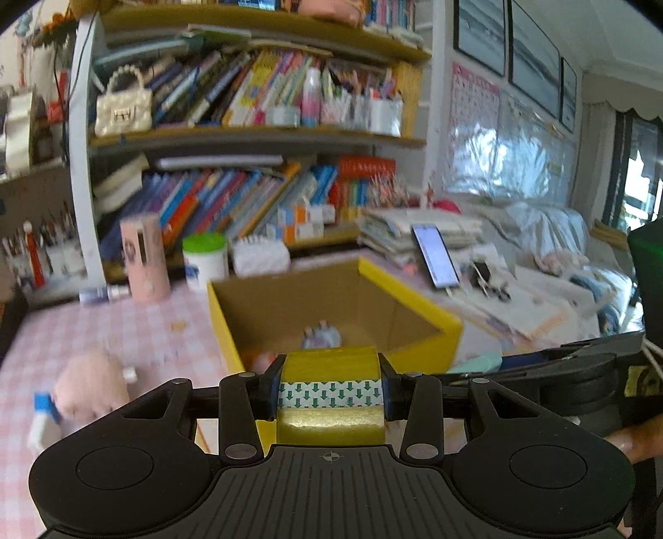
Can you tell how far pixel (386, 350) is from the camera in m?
approx. 0.470 m
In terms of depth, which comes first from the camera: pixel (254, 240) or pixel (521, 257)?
pixel (254, 240)
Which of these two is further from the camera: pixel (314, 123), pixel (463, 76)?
pixel (463, 76)
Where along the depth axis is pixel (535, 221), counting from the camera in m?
approx. 1.680 m
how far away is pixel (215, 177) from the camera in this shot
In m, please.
approx. 0.680 m
